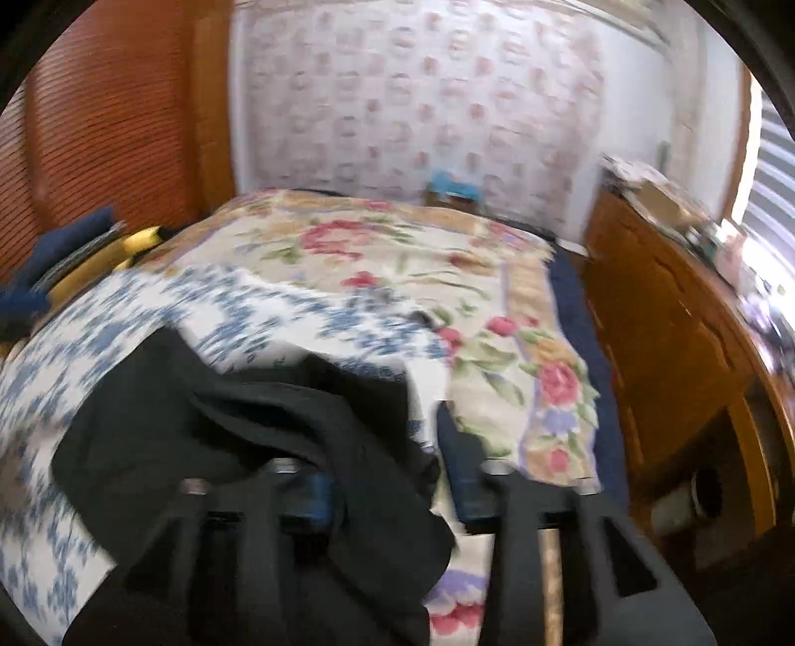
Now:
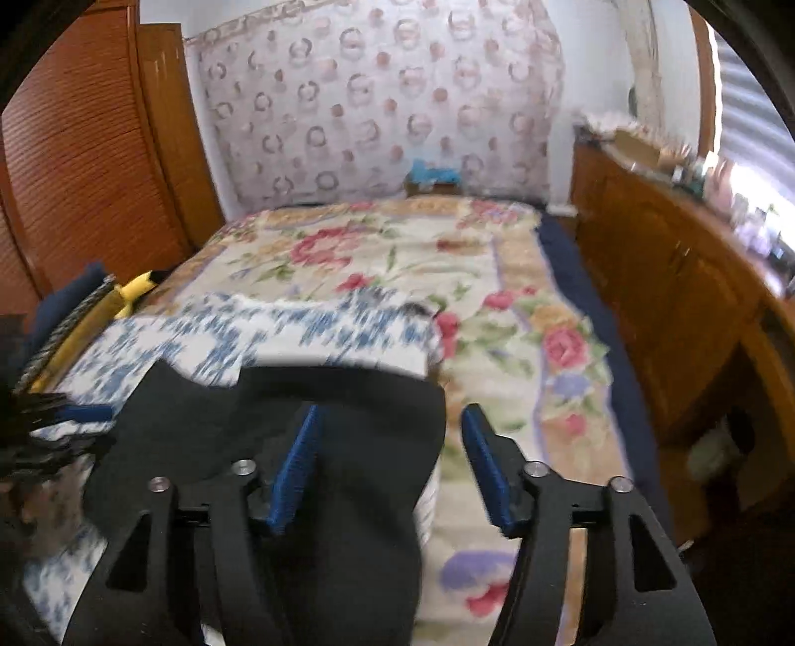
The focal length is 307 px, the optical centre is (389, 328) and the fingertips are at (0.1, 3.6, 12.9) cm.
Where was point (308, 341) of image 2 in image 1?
[326, 335]
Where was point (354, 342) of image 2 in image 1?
[377, 345]
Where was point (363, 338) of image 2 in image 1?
[388, 343]
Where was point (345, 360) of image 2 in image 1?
[368, 362]
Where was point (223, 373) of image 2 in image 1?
[229, 353]
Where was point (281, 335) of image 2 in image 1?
[298, 323]
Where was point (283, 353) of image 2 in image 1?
[300, 343]
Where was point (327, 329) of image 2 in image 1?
[349, 327]
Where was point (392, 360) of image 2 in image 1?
[415, 371]
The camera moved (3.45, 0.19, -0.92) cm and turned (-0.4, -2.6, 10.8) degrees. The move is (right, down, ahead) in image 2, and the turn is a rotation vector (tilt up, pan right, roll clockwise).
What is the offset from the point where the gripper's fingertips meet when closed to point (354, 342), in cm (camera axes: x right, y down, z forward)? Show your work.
In image 1: (377, 345)
Lens distortion: small
Corrected for the turn = (377, 345) rotated by (0.4, 2.6, -10.8) degrees = (394, 343)
Disparity in x = 394 - 354 = 40 px
Pixels from centre = 394 - 389 = 5 px
Depth = (focal length × move right - pixels from centre × move ahead) / disparity = (307 × 3.45 - 5 × (-0.92)) / 40 = (1059.15 - (-4.6)) / 40 = 1063.75 / 40 = 26.6 cm
Right of the camera = (x - centre x) × depth / focal length = (354 - 389) × 26.6 / 307 = -3.0 cm
Down from the camera = (y - centre y) × depth / focal length = (342 - 328) × 26.6 / 307 = 1.2 cm
Offset = (right, down, depth) - fingertips = (-3.0, 1.2, 26.6) - (0.1, 3.6, 12.9) = (-3.1, -2.4, 13.7) cm
Between the fingers? no
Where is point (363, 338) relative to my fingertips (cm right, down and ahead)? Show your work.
In image 1: (388, 343)
Lens distortion: small
Corrected for the turn = (388, 343) rotated by (0.4, 2.6, -10.8) degrees = (404, 339)
Disparity in x = 404 - 363 = 41 px
Pixels from centre = 404 - 389 = 15 px
Depth = (focal length × move right - pixels from centre × move ahead) / disparity = (307 × 3.45 - 15 × (-0.92)) / 41 = (1059.15 - (-13.8)) / 41 = 1072.95 / 41 = 26.2 cm
Right of the camera = (x - centre x) × depth / focal length = (363 - 389) × 26.2 / 307 = -2.2 cm
Down from the camera = (y - centre y) × depth / focal length = (338 - 328) × 26.2 / 307 = 0.9 cm
Offset = (right, down, depth) - fingertips = (-2.2, 0.9, 26.2) - (0.1, 3.6, 12.9) = (-2.3, -2.7, 13.3) cm
Between the fingers? no
